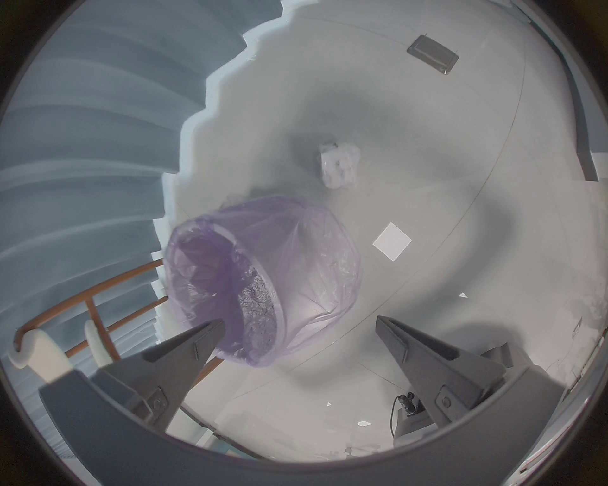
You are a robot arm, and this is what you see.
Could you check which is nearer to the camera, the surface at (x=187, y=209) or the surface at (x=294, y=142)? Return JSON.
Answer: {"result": "surface at (x=294, y=142)"}
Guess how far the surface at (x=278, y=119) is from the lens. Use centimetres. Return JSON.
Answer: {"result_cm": 34.4}
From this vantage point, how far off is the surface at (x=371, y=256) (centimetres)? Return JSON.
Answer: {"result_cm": 35.6}
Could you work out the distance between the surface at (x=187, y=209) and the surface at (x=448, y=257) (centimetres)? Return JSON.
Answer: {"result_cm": 76.3}
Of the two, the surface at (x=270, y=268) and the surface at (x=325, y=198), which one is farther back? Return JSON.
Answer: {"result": "surface at (x=325, y=198)"}
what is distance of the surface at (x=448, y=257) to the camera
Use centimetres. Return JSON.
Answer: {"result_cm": 29.8}
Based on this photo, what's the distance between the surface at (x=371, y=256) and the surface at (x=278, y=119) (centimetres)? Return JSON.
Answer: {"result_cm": 40.0}
